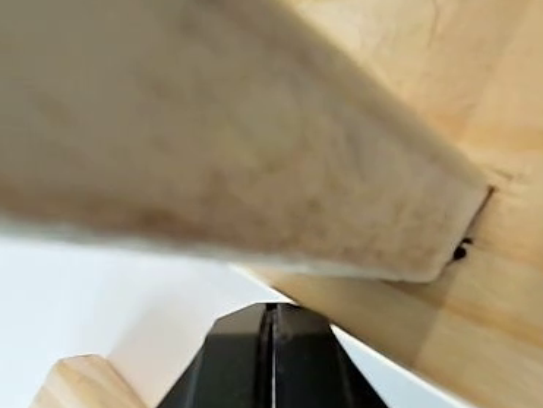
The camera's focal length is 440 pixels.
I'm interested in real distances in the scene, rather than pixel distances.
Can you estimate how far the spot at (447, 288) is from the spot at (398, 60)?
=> Roughly 54 mm.
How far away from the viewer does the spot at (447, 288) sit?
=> Roughly 84 mm.
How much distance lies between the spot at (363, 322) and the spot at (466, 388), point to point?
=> Roughly 23 mm.
